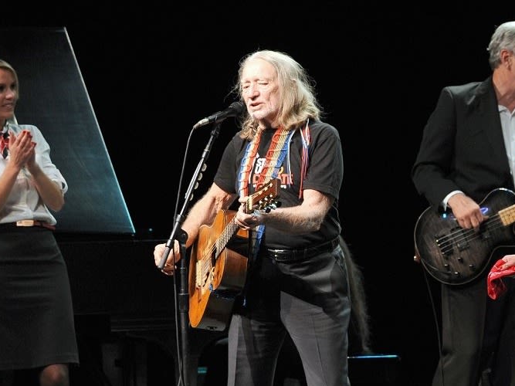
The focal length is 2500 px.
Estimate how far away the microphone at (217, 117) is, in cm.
1065.6
